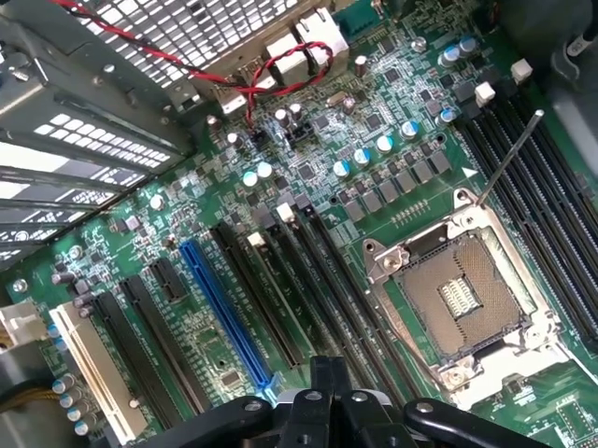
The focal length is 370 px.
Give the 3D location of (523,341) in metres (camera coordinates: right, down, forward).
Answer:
(0.121, 0.060, 0.195)

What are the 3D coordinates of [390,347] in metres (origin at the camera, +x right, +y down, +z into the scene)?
(0.050, 0.065, 0.200)

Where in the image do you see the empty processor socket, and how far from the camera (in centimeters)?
(462,298), 20.1 centimeters

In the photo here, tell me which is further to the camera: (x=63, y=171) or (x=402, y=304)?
(x=402, y=304)

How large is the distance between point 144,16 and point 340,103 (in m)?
0.109

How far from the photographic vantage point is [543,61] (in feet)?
0.604

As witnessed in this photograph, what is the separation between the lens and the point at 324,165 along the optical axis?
0.206 metres

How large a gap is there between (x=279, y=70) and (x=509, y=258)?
156 mm

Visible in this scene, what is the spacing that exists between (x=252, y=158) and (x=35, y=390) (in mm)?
183

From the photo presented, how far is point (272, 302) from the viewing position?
0.687 feet

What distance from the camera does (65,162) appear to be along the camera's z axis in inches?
5.92

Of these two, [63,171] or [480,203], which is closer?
[63,171]

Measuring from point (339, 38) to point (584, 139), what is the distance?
0.137 metres

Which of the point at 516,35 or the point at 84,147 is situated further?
the point at 516,35

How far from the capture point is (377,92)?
0.202 metres

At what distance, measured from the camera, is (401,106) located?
201mm

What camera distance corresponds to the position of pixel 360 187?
0.204 metres

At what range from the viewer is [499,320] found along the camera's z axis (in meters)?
0.197
